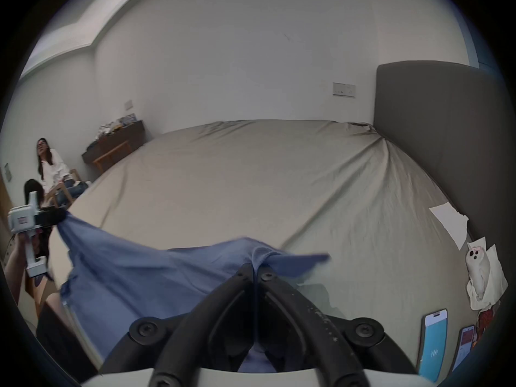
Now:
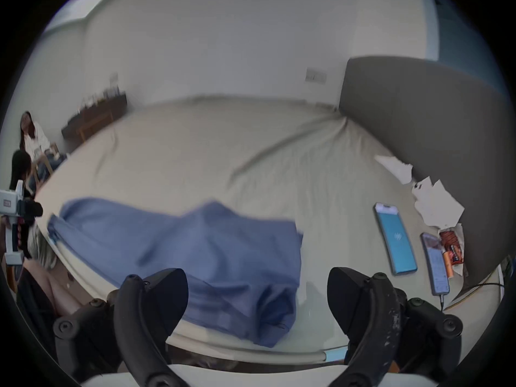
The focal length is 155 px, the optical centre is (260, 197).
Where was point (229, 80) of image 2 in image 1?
[248, 103]
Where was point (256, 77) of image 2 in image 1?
[277, 97]
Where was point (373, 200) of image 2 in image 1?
[426, 304]
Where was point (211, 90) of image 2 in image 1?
[229, 116]
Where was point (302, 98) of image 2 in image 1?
[331, 118]
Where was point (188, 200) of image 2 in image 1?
hidden
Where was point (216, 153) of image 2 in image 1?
[223, 238]
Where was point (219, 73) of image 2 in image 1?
[235, 95]
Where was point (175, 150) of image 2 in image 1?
[174, 223]
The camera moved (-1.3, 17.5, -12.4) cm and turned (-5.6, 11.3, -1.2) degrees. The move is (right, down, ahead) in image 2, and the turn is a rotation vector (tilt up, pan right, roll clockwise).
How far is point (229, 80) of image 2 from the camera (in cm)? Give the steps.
Match in image 1: (248, 103)
Lens distortion: too large to triangulate
Estimated depth ≈ 107.8 cm
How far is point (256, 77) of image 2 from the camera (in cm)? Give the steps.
Match in image 1: (277, 97)
Lens distortion: too large to triangulate
Estimated depth ≈ 104.9 cm
